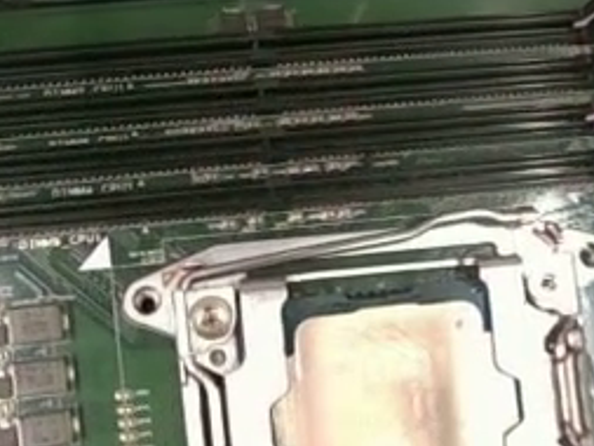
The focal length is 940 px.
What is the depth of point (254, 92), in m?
0.190
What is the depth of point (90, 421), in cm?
18.5
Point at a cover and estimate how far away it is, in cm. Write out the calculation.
Position in the image: (231, 428)
Edges: (189, 438), (587, 388)
Apparent size = √((587 − 189)² + (438 − 388)²) = 401 px
True size ≈ 8.2 cm
Distance from the camera = focal length × true size / apparent size = 940 × 8.2 / 401 = 19.2 cm
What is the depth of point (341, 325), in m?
0.185
